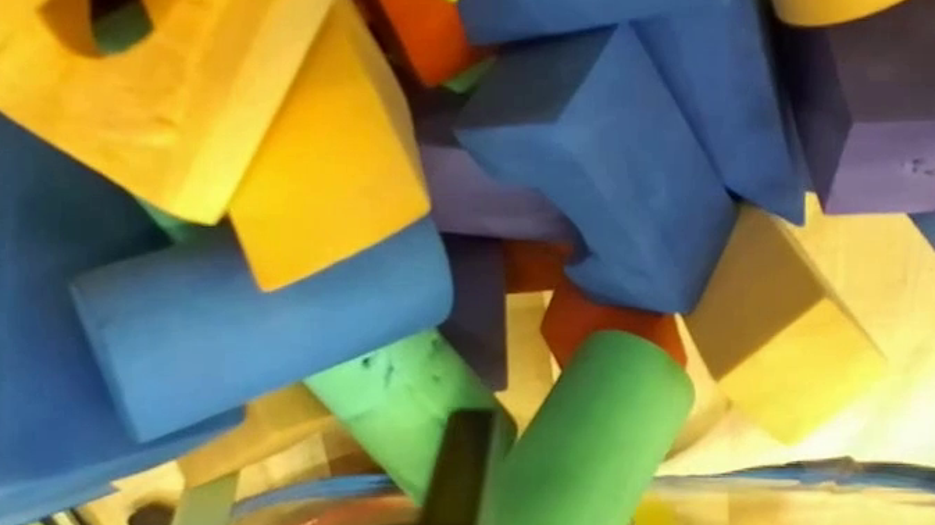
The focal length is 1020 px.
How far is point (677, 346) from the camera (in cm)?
30.0
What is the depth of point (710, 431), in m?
0.482
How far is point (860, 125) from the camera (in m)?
0.249
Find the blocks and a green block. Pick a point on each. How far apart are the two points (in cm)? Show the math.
Blocks: at (599, 160), depth ≈ 24.8 cm
Green block: at (599, 453), depth ≈ 27.0 cm
Difference across the image ≈ 7.4 cm
Depth difference = 27.0 - 24.8 = 2.2 cm
Total distance = sqrt(difference across the image^2 + depth difference^2) = sqrt(7.4^2 + 2.2^2) = 7.7 cm
